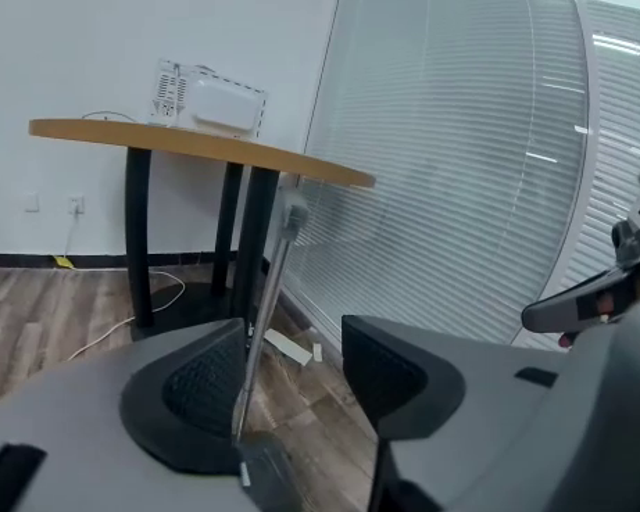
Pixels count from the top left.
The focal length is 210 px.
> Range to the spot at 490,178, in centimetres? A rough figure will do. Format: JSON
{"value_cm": 47}
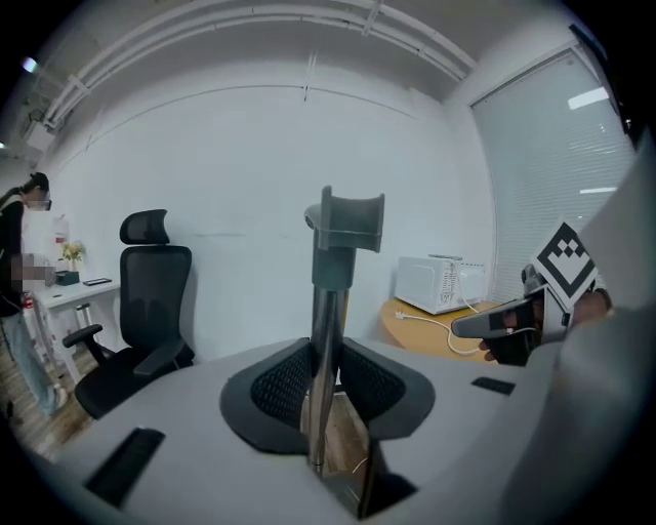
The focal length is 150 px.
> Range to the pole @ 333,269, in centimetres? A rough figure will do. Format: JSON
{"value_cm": 8}
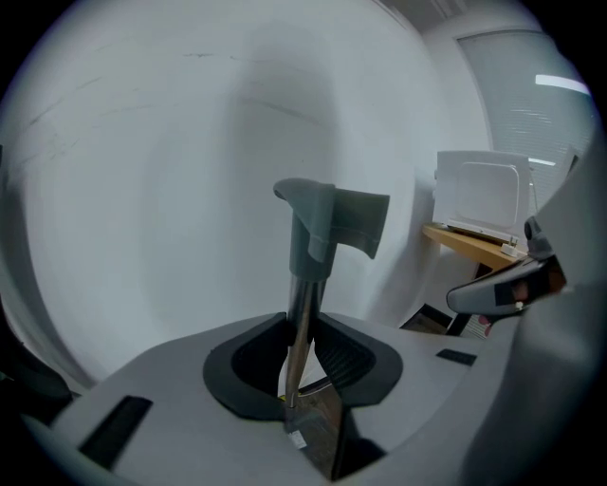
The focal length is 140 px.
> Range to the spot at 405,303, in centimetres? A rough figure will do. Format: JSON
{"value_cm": 64}
